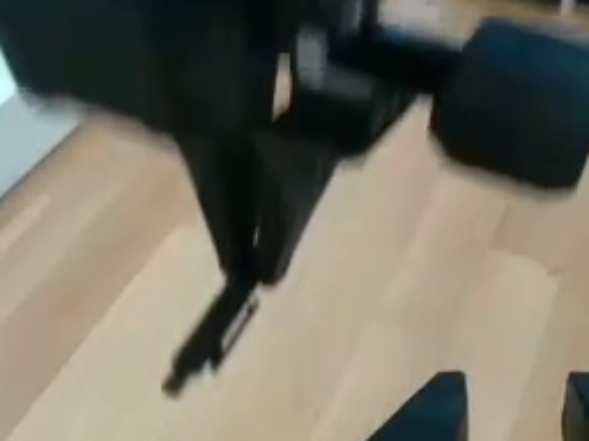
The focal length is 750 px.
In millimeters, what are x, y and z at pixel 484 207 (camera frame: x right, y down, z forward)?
(124, -9, 479)

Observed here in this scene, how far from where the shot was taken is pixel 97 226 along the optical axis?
1.627 feet

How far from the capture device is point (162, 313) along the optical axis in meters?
0.444

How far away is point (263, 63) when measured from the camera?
154mm

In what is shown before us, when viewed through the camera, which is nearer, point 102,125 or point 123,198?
point 123,198

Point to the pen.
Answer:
[219, 320]

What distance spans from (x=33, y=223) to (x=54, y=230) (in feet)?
0.048

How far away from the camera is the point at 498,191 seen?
48.9 cm

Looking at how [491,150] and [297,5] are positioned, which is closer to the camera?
[297,5]

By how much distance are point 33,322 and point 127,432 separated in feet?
0.313

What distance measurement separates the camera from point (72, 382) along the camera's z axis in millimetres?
417

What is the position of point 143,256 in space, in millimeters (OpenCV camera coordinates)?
(-88, 23, 475)

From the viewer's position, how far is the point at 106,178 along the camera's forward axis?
1.725 feet

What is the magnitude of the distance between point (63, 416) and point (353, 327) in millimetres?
157

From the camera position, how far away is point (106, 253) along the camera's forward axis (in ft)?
1.573

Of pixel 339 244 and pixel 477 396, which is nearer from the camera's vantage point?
pixel 477 396

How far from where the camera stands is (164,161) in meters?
0.533

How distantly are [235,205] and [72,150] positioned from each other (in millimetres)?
331
